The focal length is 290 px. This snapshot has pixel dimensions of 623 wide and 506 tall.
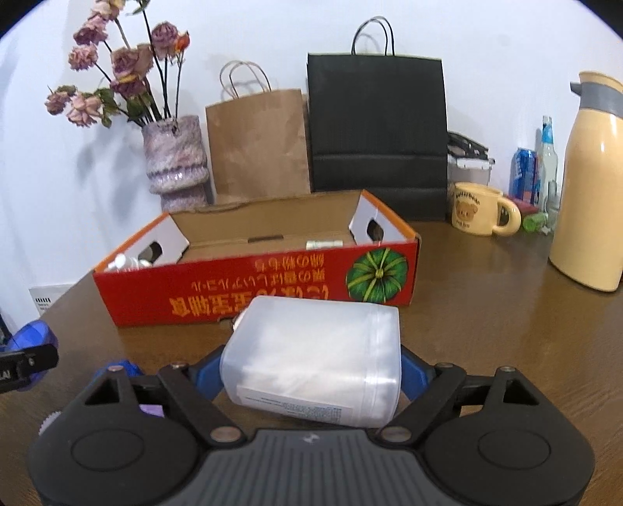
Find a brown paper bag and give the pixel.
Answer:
[257,144]

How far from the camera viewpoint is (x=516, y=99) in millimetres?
471

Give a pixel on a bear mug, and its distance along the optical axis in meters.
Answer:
(480,214), 0.427 meters

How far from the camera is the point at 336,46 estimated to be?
45.5 centimetres

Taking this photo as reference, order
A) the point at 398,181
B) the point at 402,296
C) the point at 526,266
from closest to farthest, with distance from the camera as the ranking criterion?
the point at 402,296 → the point at 526,266 → the point at 398,181

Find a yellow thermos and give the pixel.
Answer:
(593, 187)

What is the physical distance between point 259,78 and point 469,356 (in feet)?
2.022

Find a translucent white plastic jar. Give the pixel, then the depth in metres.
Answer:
(315, 362), 0.111 metres

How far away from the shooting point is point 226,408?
17.5 cm

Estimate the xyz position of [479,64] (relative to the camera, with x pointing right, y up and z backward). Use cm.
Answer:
(38.5, 50.1, -44.2)

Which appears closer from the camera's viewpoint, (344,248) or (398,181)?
(344,248)

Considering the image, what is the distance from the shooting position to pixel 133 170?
0.584 m

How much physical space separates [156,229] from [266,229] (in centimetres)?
17.6

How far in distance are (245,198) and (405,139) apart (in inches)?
12.93

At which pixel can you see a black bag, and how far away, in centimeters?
[378,132], 45.2 centimeters

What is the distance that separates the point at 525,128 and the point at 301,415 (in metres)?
0.803

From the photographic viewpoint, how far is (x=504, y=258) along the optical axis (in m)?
0.361

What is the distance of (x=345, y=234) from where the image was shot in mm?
462

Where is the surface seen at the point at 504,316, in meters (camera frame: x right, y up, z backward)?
(0.194, -0.036, -0.245)

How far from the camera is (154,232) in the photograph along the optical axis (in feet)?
1.223

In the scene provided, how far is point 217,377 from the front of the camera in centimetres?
11.4

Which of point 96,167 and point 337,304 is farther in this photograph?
point 96,167
